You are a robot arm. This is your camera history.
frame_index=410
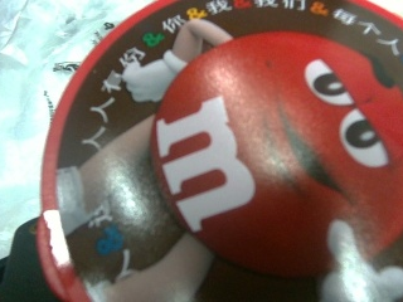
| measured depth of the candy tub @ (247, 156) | 4 centimeters |
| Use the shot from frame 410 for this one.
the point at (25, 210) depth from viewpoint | 15 centimeters |
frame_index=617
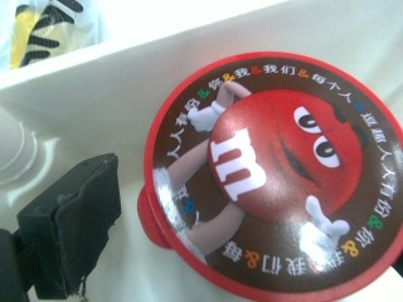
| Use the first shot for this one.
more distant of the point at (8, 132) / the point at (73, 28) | the point at (73, 28) |
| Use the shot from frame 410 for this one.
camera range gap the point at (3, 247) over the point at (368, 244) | 11 centimeters |
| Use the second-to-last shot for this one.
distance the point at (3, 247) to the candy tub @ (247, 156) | 15 centimeters |
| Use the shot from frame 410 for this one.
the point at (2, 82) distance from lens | 18 centimeters |
